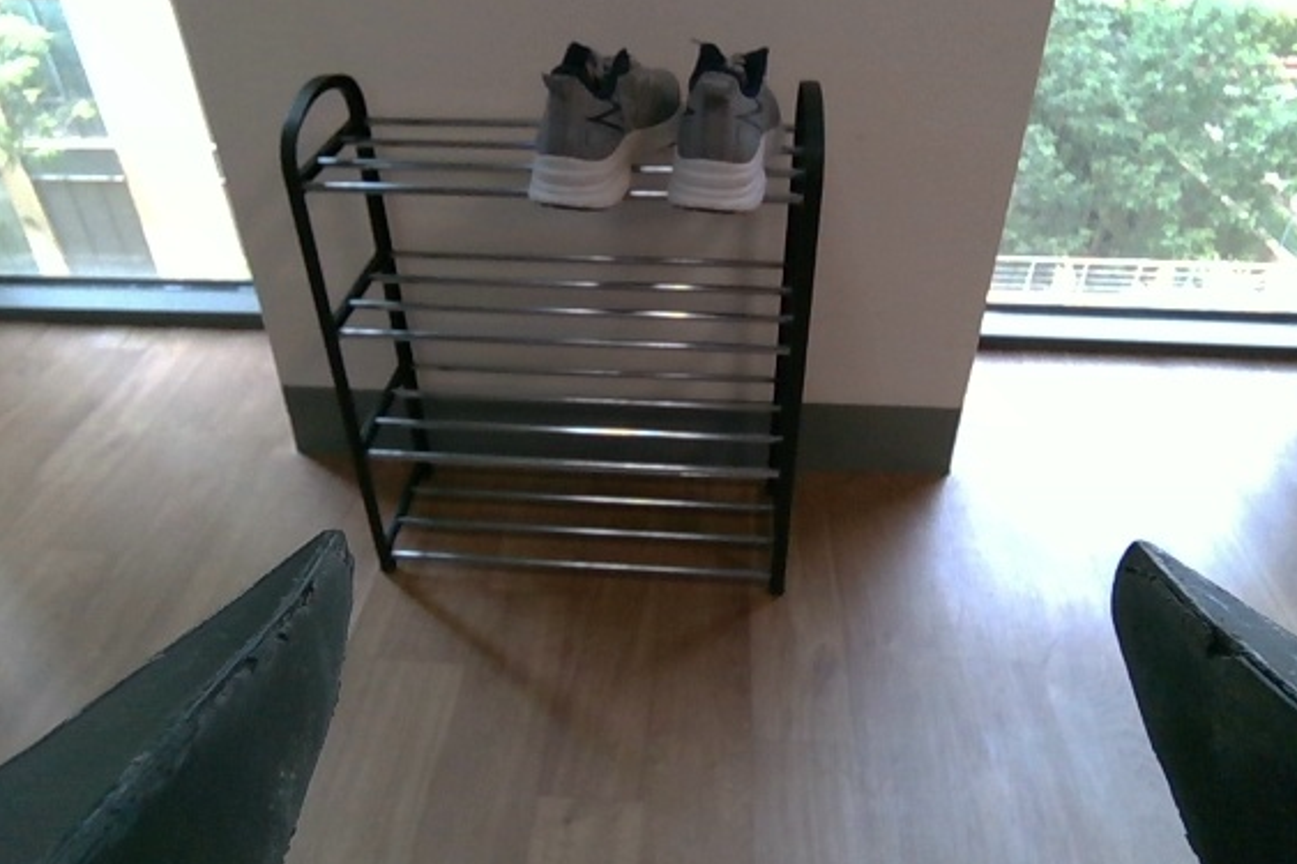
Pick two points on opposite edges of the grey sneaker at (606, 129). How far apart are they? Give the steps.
Physical size ≈ 13.8 cm
Opposite edges: (595, 208), (617, 53)
Apparent size = √((617 - 595)² + (208 - 53)²) = 157 px
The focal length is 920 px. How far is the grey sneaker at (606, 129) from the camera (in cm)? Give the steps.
Depth = focal length × physical size / apparent size = 920 × 13.8 / 157 = 80.9 cm
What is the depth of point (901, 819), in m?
0.84
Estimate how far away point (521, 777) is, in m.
0.87
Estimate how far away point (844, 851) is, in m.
0.81
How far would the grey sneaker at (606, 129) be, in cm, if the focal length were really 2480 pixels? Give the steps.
Depth = focal length × physical size / apparent size = 2480 × 13.8 / 157 = 218.0 cm
